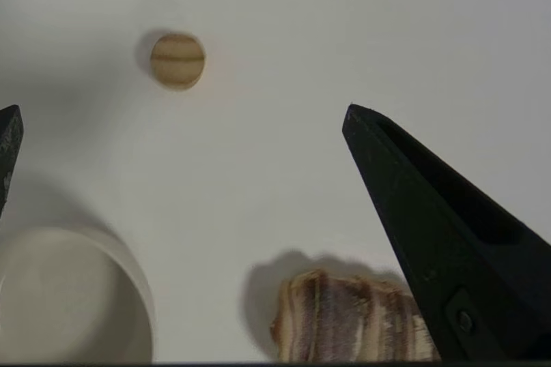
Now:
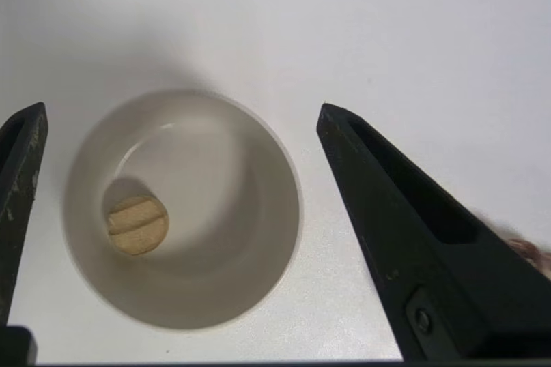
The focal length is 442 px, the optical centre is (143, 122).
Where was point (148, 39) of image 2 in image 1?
hidden
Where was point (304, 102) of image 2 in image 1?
[154, 188]
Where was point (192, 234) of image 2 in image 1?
[80, 339]
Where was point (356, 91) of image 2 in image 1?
[197, 168]
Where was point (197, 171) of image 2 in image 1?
[72, 278]
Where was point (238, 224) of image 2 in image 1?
[120, 319]
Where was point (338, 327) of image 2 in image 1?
out of view
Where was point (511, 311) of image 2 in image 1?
on the gripper
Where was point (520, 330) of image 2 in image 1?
on the gripper
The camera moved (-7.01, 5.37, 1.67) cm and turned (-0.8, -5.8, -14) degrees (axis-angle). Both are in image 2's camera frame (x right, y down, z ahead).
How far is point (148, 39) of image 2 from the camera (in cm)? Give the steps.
In image 1: hidden, so can't triangulate
Depth ≈ 28.0 cm
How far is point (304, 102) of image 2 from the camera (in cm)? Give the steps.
In image 1: (154, 188)
Lens distortion: small
Without the rotation = (154, 188) rotated by (0.8, 5.8, 14) degrees = (183, 188)
Shift in x = 183 - 304 = -121 px
Pixels from centre = 183 - 143 = 40 px
Depth = (focal length · move right - pixels from centre · move ahead) / shift = (442 · (-7.01) - 40 · 1.67) / (-121) = (-3098.42 - 66.8) / (-121) = -3165.22 / (-121) = 26.2 cm
